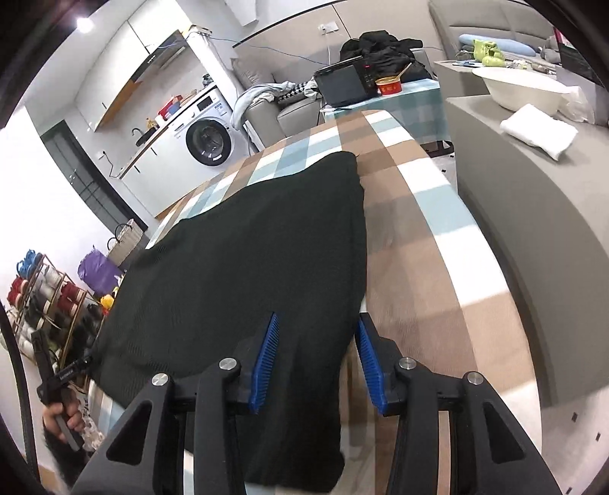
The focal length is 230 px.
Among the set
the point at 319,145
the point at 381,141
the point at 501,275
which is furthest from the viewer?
the point at 319,145

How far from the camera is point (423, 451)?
41 millimetres

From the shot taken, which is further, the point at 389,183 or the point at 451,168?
the point at 451,168

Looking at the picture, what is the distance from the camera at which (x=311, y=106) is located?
4.650 feet

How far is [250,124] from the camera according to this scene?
5.351 ft

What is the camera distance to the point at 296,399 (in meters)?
0.133

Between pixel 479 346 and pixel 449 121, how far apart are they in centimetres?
32.0

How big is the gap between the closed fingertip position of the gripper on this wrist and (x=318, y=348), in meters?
0.033

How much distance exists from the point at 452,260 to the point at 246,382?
164 mm

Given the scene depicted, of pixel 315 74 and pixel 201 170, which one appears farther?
pixel 201 170

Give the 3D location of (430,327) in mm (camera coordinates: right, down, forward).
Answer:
(76, 42, 139)

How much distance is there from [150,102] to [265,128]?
1.846 meters

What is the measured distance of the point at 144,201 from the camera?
8.162 feet

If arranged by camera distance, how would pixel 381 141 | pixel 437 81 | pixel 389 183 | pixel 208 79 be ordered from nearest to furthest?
1. pixel 389 183
2. pixel 381 141
3. pixel 437 81
4. pixel 208 79

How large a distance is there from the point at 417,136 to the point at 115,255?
215.2 cm

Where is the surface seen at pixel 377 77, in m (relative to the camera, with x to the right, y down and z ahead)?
(0.309, -0.925, 0.863)

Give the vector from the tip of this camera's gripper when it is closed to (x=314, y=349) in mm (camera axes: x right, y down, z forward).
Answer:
(-2, 22, 25)

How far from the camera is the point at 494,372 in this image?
3.92 inches

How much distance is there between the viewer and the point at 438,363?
122 millimetres

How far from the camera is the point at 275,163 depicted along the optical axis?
1.506ft

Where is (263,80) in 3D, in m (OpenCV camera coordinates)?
(-0.458, -1.636, 1.599)

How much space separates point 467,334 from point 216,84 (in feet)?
7.580

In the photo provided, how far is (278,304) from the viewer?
194mm

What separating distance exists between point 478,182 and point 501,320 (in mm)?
223

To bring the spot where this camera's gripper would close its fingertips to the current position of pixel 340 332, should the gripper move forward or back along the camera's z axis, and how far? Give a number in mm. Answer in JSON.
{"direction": "forward", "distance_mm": 29}

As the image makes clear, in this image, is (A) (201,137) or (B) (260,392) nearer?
(B) (260,392)

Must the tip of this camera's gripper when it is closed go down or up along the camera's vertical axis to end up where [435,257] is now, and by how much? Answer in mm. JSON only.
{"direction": "up", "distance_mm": 41}
